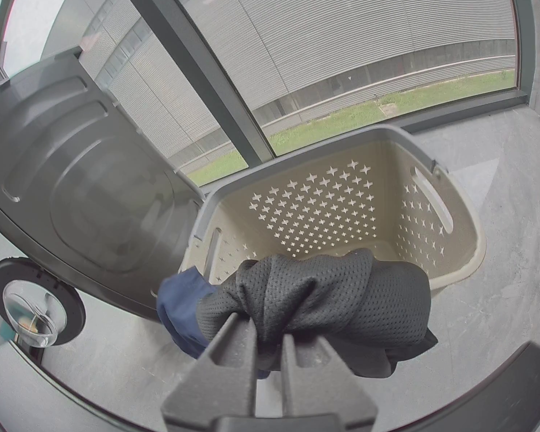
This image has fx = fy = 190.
From where the picture was taken, pixel 125,147 is about 0.362 m away.
Pixel 125,147 and pixel 129,56 sit about 0.592 m from each other.
The camera is separated from pixel 129,56 by 0.503 m.
Pixel 350,210 lies at roughly 0.405 m from the camera.
The real-world distance between pixel 350,210 and pixel 156,49 is approximately 0.903 m.
